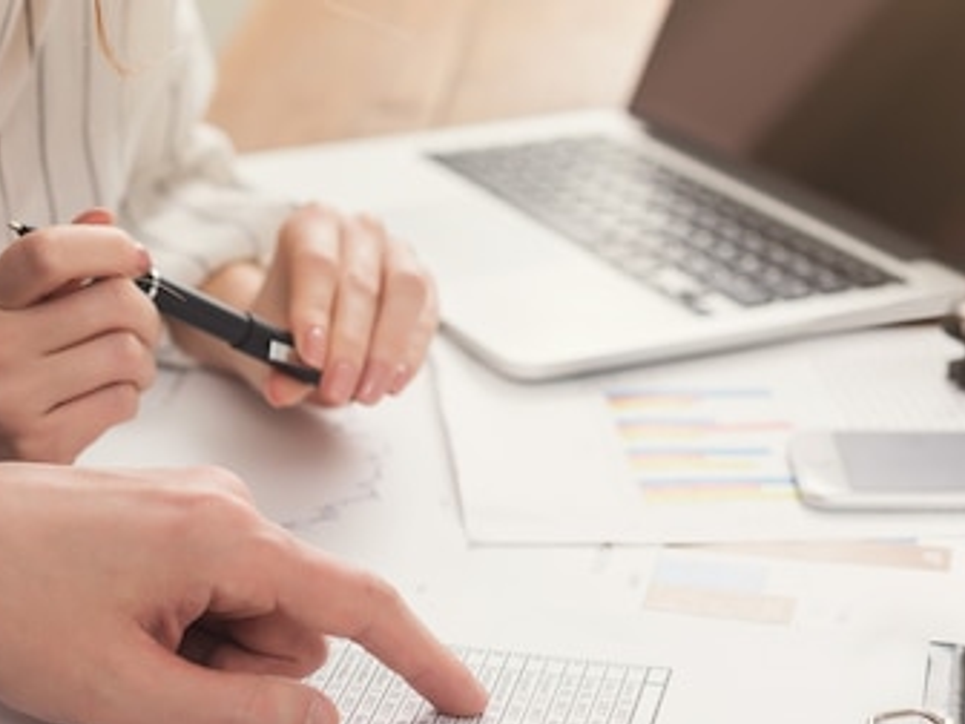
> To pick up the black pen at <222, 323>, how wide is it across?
1.1 centimeters
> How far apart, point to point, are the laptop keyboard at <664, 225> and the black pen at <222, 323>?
27.0 centimeters
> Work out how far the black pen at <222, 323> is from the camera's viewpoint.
97.3 centimeters
